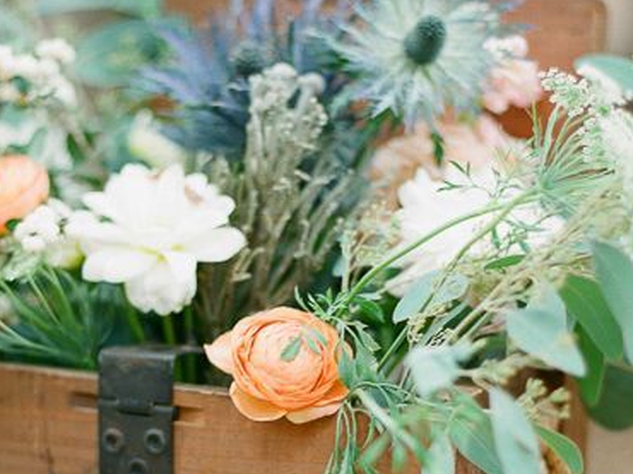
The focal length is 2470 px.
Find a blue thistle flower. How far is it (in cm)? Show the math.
Position in the image: (238, 59)
Edges: (165, 122), (346, 0)
Size in pixels = √((346 - 165)² + (122 - 0)²) = 218 px
True size ≈ 11.9 cm
Distance = focal length × true size / size in pixels = 2470 × 11.9 / 218 = 134.8 cm
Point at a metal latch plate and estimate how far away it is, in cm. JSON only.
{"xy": [137, 416], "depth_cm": 127.9}
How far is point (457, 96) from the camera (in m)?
1.313
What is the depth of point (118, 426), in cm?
128.5
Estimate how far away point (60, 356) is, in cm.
134.6
